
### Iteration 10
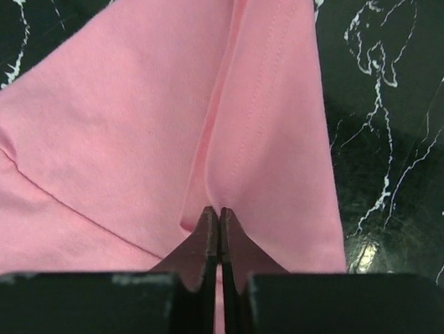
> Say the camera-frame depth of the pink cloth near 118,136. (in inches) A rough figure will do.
6
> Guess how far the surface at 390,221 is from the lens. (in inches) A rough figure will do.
6

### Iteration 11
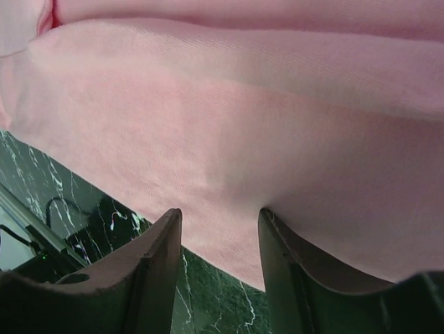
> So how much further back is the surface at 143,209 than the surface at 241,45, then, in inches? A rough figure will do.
5

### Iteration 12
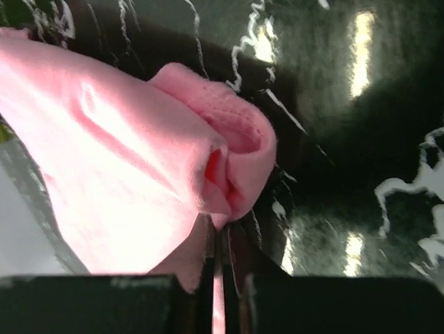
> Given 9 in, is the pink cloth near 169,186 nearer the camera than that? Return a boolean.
True
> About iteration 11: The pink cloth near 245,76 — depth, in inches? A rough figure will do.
5
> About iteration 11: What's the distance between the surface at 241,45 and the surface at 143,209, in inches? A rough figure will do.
6
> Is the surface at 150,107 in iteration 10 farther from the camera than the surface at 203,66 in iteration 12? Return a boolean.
True
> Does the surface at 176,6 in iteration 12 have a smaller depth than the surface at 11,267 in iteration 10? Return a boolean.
True
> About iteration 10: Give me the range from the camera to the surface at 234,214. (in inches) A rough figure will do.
6
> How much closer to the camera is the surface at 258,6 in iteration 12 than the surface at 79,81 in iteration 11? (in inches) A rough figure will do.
5
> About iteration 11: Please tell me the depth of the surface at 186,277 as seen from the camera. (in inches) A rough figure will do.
10
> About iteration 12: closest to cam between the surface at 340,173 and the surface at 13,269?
surface at 340,173
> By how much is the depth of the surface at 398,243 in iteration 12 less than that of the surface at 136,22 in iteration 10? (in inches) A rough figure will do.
2
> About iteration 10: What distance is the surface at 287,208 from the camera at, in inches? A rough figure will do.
6
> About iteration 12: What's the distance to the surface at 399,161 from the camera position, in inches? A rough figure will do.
3
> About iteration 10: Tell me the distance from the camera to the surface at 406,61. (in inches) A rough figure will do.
6
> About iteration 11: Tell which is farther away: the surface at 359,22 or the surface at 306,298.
surface at 359,22
